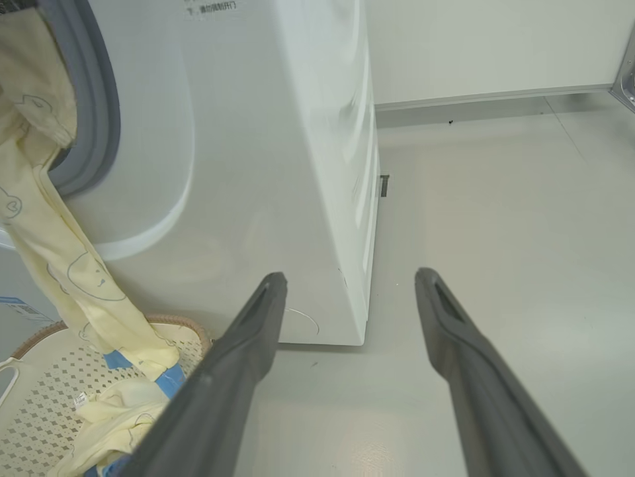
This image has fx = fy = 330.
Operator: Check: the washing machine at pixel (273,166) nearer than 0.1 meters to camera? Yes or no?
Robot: no
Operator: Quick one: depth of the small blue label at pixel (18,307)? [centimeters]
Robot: About 56 centimeters.
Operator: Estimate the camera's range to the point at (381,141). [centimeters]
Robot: That's 86 centimeters.
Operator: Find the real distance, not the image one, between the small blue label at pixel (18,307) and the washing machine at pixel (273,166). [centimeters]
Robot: Best guess: 58 centimeters.
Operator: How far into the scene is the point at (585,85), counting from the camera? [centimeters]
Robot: Its depth is about 68 centimeters.
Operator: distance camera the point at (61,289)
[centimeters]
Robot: About 41 centimeters from the camera.
